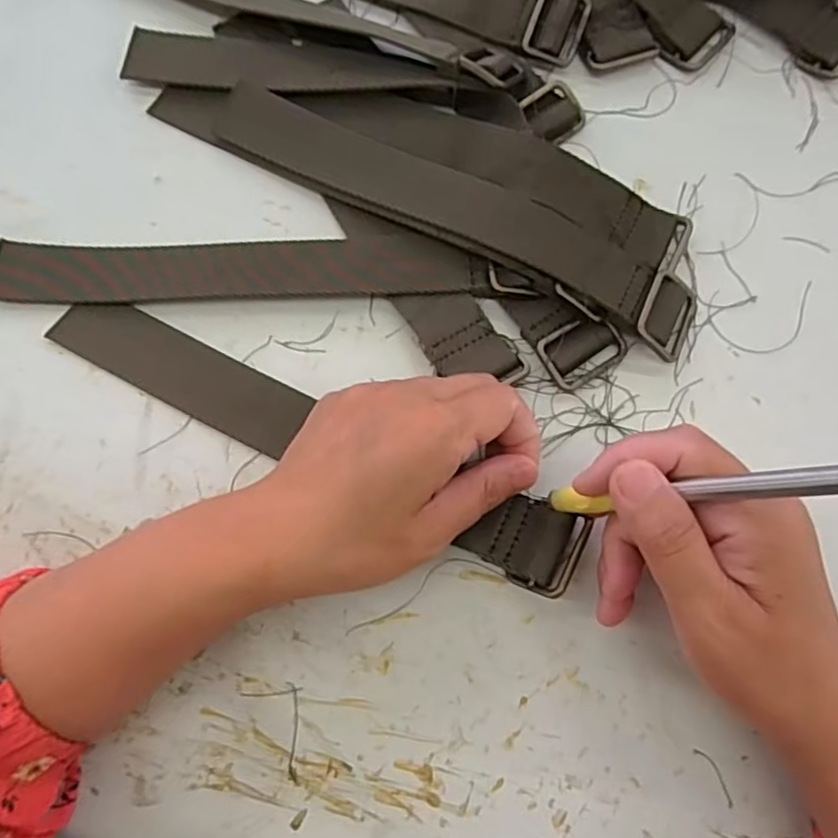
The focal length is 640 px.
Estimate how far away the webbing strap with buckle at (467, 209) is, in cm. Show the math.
Edges: (164, 91), (685, 336)
Physical size ≈ 29.8 cm
Size in the image = √((685 − 164)² + (336 − 91)²) = 576 px
Depth = focal length × physical size ÷ size in the image = 640 × 29.8 ÷ 576 = 33.1 cm
